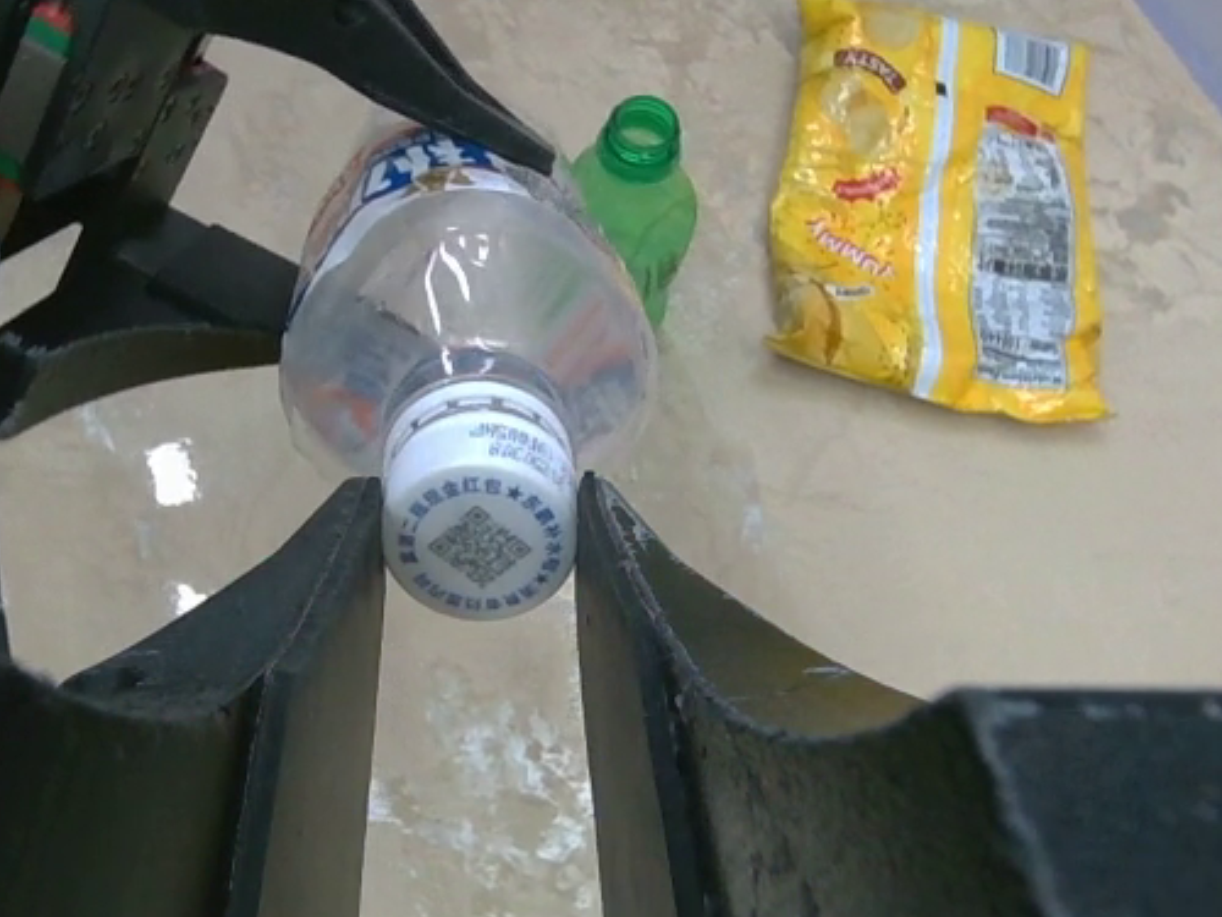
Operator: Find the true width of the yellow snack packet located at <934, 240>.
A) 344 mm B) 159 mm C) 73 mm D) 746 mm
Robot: B
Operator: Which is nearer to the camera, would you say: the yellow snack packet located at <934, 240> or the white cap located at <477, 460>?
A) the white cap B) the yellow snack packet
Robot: A
